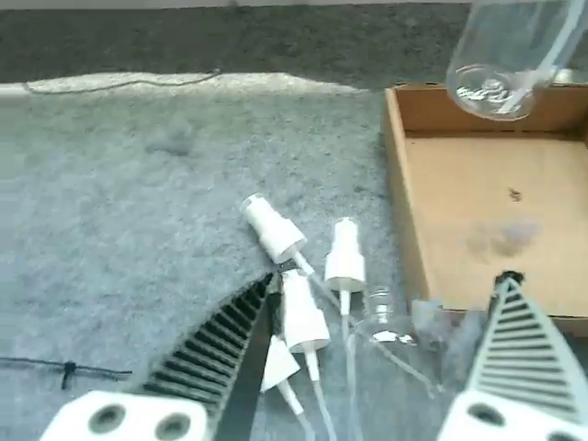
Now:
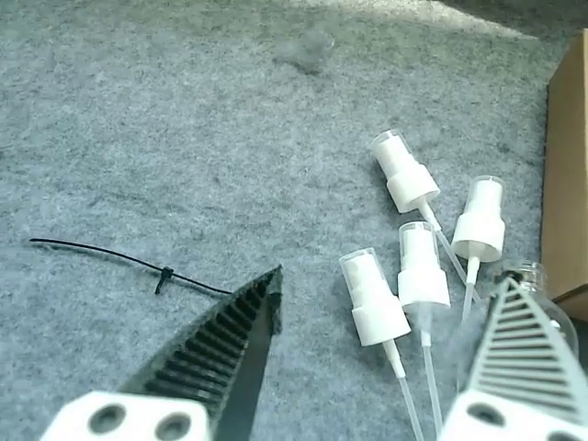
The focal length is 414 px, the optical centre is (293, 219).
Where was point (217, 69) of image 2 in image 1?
[94, 167]
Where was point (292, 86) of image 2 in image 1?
[167, 170]
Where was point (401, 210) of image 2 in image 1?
[277, 262]
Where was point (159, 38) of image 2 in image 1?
[34, 149]
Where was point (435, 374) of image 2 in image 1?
[330, 400]
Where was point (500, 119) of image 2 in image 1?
[350, 164]
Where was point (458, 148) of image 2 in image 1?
[320, 196]
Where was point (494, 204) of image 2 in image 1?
[352, 241]
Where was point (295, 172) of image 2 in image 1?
[180, 246]
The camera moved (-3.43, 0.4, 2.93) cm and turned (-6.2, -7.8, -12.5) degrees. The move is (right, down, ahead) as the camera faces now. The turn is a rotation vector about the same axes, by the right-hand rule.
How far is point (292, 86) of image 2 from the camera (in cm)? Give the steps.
Same point in image 1: (167, 170)
Lens distortion: small
Corrected for the turn = (167, 170) rotated by (6.2, 7.8, 12.5) degrees = (242, 106)
Shift in x = 242 - 292 = -50 px
Pixels from centre = 242 - 293 = -51 px
Depth = (focal length · move right - pixels from centre · move ahead) / shift = (414 · (-3.43) - (-51) · 2.93) / (-50) = (-1420.02 - (-149.43)) / (-50) = -1270.59 / (-50) = 25.4 cm
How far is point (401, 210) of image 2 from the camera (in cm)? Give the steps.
Same point in image 1: (277, 262)
Lens distortion: small
Corrected for the turn = (277, 262) rotated by (6.2, 7.8, 12.5) degrees = (329, 219)
Shift in x = 329 - 401 = -72 px
Pixels from centre = 329 - 293 = 36 px
Depth = (focal length · move right - pixels from centre · move ahead) / shift = (414 · (-3.43) - 36 · 2.93) / (-72) = (-1420.02 - 105.48) / (-72) = -1525.5 / (-72) = 21.2 cm
